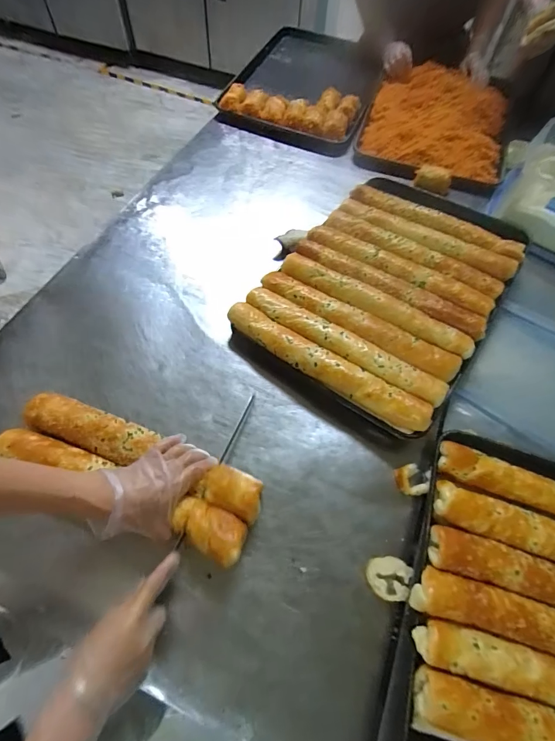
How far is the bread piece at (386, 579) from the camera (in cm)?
51.0
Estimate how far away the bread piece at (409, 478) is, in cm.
57.7
